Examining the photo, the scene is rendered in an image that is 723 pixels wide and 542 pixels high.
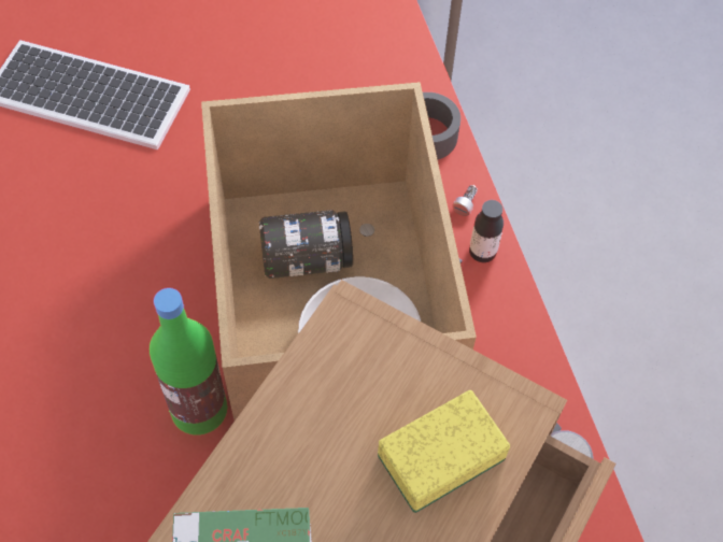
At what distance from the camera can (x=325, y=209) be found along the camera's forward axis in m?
1.574

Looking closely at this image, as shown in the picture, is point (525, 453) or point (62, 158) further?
point (62, 158)

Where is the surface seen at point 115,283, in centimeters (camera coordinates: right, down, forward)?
(-35.6, 1.8, 150.3)

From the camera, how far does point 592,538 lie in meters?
1.321

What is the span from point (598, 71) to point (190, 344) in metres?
1.969

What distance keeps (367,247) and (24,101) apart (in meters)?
0.603

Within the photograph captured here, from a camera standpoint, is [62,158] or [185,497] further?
[62,158]

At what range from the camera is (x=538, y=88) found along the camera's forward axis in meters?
2.820

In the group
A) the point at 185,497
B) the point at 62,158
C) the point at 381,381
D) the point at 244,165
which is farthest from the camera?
the point at 62,158

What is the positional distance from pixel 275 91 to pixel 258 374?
62.9 cm

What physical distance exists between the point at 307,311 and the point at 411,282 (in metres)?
0.171

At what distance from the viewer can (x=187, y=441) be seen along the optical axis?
4.528 feet

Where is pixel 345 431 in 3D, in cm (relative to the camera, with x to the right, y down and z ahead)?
(-1.4, 14.3, 91.3)

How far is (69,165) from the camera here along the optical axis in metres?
1.610

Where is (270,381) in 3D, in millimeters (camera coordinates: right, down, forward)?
(-82, 100, 937)

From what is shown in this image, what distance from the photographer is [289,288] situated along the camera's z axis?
1.500 m

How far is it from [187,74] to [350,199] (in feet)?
1.204

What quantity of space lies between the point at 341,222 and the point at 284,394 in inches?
22.06

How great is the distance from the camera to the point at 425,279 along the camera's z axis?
1.507m

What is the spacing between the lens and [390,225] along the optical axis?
156.1 cm

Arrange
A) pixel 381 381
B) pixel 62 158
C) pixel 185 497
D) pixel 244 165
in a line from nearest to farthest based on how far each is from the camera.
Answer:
pixel 185 497
pixel 381 381
pixel 244 165
pixel 62 158

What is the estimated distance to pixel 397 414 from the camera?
922 millimetres
